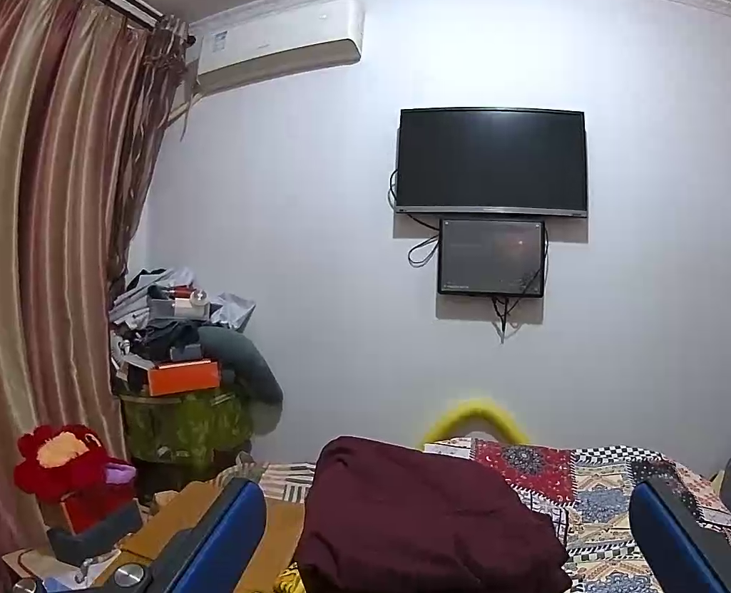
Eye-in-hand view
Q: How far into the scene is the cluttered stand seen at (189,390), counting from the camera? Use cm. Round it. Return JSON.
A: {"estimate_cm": 148}
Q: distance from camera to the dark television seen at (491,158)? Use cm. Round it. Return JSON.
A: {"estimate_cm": 155}
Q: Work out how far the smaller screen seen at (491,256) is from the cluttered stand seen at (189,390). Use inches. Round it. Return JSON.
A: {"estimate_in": 47}
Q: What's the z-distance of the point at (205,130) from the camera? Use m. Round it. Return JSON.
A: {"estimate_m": 2.01}
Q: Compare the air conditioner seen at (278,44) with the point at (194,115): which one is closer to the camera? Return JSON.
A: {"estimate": "air conditioner seen at (278,44)"}
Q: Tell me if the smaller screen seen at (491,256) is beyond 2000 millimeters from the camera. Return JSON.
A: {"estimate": false}
